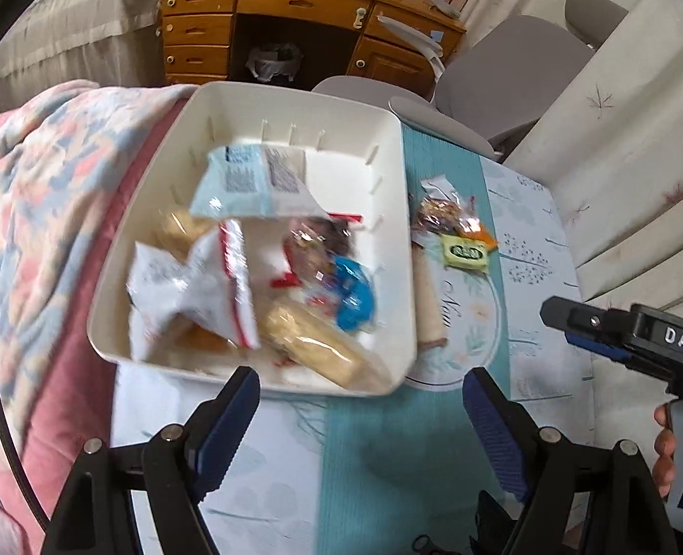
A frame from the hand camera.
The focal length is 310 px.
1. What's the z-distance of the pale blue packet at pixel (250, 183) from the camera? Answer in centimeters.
27.4 centimeters
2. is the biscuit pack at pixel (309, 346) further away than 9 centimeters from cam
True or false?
True
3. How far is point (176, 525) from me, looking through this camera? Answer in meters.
0.042 meters
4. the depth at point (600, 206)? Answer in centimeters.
39.5 centimeters
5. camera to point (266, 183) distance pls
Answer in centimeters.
27.7 centimeters
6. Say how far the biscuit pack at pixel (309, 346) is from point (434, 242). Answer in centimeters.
23.7 centimeters
